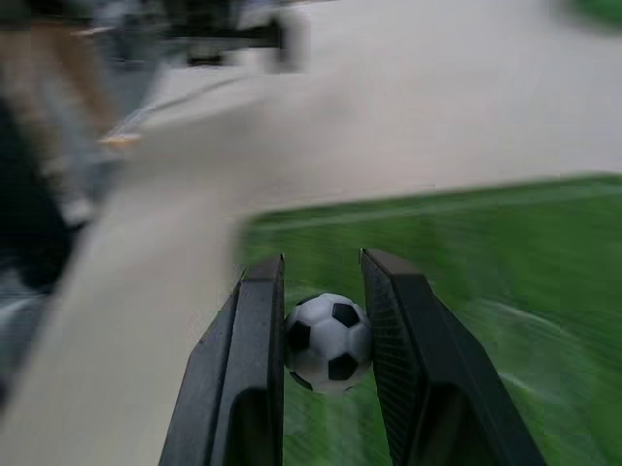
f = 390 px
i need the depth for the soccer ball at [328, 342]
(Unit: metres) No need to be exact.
The depth is 0.08 m.
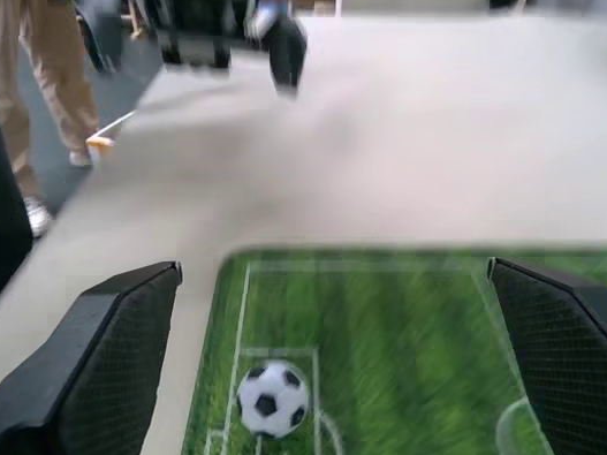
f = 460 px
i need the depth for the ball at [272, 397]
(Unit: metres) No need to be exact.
The depth is 0.16 m.
